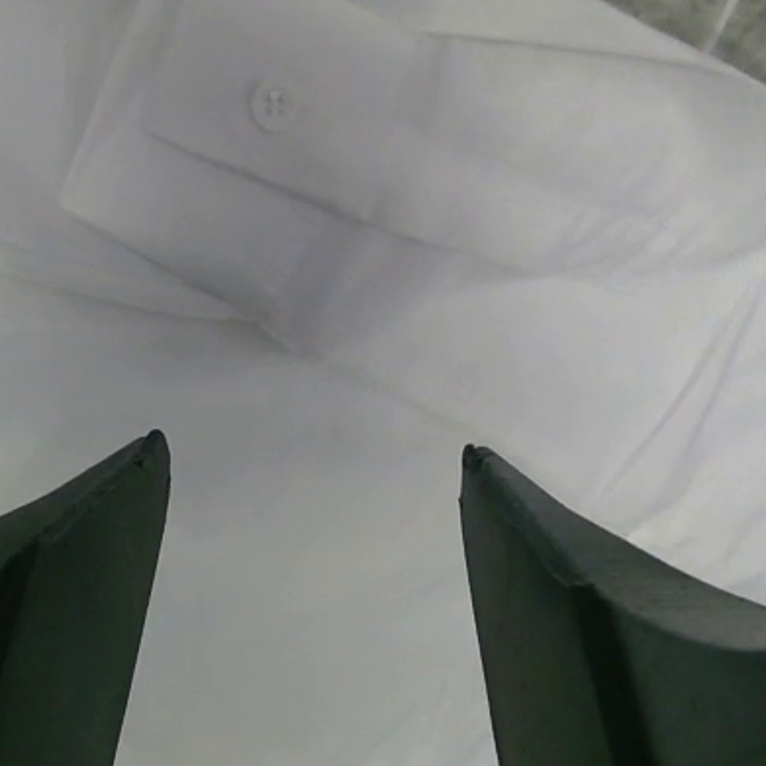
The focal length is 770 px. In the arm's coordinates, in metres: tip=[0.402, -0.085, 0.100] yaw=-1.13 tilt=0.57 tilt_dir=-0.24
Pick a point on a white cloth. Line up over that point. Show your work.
White cloth: pixel (510, 224)
Spot straight below the gripper: (215, 309)
Error right in the picture ~ 0.094 m
Error up in the picture ~ 0.017 m
Picture right, in the arm's axes = (cos(yaw), sin(yaw)) = (cos(-1.13), sin(-1.13)) = (0.427, -0.904)
Picture up, in the arm's axes = (-sin(yaw), cos(yaw)) = (0.904, 0.427)
Move = error right * picture right + error up * picture up = 0.094 * (0.427, -0.904) + 0.017 * (0.904, 0.427) = (0.056, -0.078) m
Target = tip + move = (0.402, -0.085) + (0.056, -0.078) = (0.458, -0.163) m
Length of the move = sqrt(0.056**2 + (-0.078)**2) = 0.096 m
Lined up to begin with (within 0.02 m)? 0.096 >= 0.02, so no
